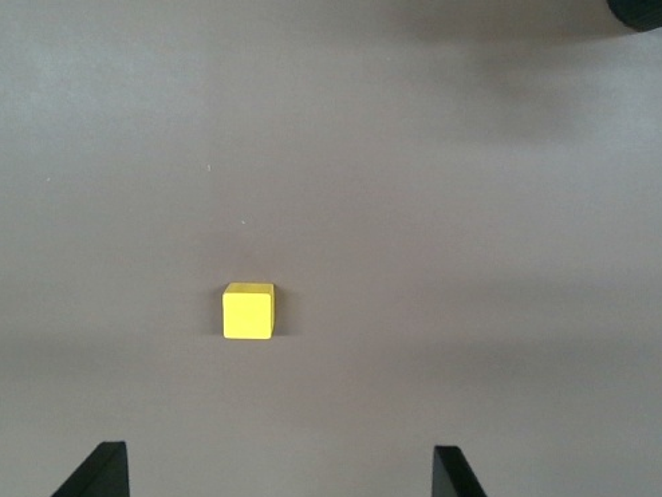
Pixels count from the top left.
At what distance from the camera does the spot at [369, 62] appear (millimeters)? 546
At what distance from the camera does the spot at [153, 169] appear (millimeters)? 555
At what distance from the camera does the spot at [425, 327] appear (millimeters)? 596
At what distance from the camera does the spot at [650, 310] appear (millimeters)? 603
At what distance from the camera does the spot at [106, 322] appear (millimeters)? 582
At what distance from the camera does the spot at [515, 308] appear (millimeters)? 597
